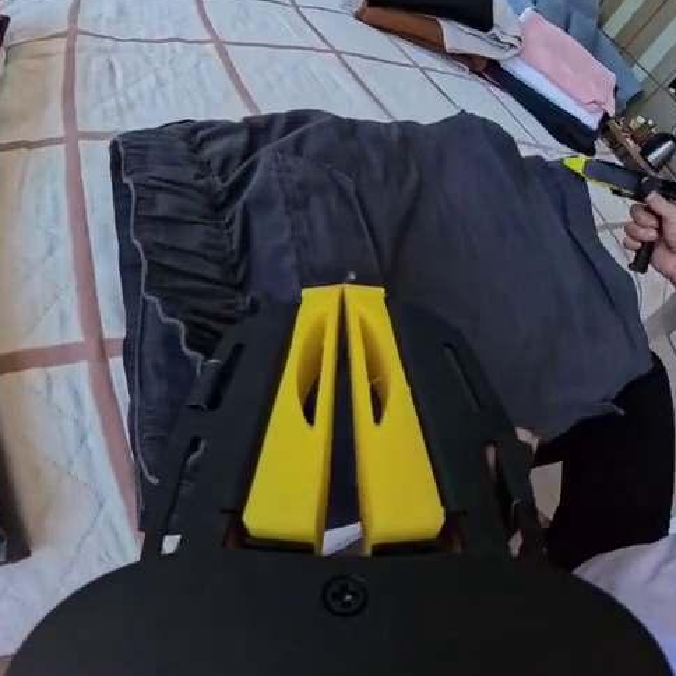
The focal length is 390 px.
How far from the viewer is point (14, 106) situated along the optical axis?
10.00 inches

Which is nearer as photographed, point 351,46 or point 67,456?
point 67,456

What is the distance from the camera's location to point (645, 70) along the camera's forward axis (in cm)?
246.3

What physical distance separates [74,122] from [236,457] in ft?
1.21

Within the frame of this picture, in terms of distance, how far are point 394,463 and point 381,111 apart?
1.679 feet

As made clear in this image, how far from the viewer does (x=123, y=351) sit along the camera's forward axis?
21.2 centimetres

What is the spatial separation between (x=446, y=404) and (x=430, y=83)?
696 millimetres

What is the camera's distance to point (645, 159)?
6.000ft

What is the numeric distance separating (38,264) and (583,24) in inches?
154.32

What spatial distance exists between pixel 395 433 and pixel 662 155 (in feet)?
9.28

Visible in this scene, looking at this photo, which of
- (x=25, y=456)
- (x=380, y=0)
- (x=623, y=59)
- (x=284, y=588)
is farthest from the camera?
(x=623, y=59)

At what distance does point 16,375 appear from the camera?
0.611 feet

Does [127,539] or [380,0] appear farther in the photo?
[380,0]

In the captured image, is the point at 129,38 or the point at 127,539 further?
the point at 129,38

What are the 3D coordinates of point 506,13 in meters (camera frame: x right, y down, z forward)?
(0.383, -0.702, 0.628)

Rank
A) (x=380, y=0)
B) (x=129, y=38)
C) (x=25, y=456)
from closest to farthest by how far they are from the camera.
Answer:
(x=25, y=456)
(x=129, y=38)
(x=380, y=0)

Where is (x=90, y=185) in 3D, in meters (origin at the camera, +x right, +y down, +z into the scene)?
(-0.195, -0.116, 0.255)

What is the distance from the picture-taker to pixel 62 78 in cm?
28.8

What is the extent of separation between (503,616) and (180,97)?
1.479ft

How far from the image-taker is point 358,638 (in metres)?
0.05

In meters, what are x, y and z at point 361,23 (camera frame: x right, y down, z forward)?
(0.051, -0.625, 0.624)

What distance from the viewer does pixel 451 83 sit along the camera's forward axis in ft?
2.07

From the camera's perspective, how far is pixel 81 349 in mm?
210
